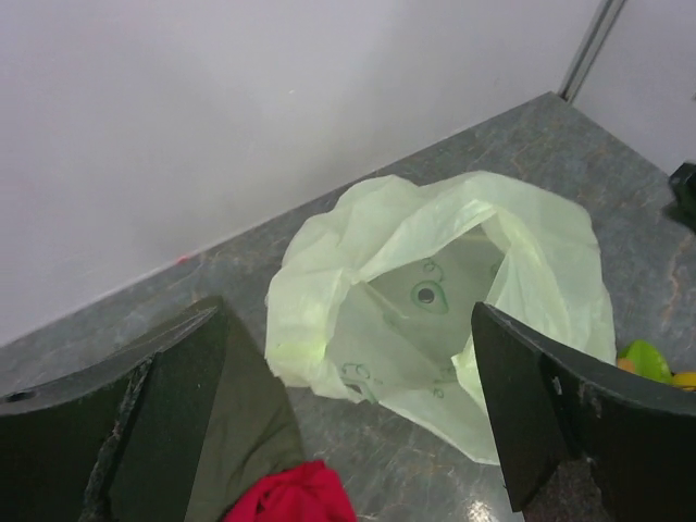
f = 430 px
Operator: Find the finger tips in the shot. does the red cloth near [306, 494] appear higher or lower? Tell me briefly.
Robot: In the shot, the red cloth near [306, 494] appears lower than the finger tips.
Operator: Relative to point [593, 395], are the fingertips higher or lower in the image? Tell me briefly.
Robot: The fingertips are higher in the image.
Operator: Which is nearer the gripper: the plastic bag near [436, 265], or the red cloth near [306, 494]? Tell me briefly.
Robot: Nearer: the red cloth
